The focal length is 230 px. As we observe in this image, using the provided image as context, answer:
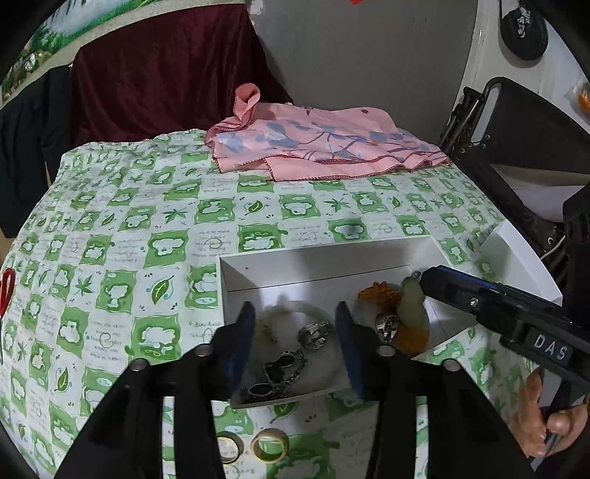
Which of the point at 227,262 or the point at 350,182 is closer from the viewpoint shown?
the point at 227,262

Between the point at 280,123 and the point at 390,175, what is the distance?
0.730ft

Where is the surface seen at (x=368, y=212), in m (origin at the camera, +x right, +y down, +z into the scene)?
(0.089, -0.048, 0.268)

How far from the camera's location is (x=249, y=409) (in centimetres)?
11.8

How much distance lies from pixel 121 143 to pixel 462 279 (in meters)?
0.572

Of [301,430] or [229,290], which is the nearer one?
[301,430]

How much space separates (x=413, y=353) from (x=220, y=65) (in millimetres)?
509

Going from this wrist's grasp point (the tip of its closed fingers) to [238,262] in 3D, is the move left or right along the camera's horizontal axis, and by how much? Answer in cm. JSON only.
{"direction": "left", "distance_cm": 3.9}

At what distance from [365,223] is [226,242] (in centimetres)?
15.5

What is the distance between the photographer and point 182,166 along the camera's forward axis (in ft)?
0.949

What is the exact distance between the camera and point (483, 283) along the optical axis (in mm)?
99

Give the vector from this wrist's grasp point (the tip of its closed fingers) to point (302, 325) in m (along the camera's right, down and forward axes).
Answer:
(0.005, 0.021, 0.033)

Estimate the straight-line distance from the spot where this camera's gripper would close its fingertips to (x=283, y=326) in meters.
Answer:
0.038

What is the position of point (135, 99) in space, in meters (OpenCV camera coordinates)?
(-0.333, -0.314, 0.299)

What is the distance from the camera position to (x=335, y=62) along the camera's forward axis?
0.487m

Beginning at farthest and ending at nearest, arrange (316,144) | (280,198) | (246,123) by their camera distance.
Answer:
(246,123), (316,144), (280,198)

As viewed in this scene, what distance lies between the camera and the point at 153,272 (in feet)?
0.571

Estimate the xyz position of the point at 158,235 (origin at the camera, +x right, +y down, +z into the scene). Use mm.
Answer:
(-142, -16, 201)

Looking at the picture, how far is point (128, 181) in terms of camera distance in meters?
0.260

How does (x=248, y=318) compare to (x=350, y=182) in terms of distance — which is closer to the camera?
(x=248, y=318)

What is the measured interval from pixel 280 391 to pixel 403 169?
0.413 m

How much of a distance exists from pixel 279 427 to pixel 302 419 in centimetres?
1.6

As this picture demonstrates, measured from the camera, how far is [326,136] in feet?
1.206

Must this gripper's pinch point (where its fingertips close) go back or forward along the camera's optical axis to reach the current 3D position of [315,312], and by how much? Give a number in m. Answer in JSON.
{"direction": "forward", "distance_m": 0.041}

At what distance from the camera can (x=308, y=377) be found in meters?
0.139

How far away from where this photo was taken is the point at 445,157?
1.413 ft

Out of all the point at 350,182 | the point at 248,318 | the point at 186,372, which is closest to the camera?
the point at 186,372
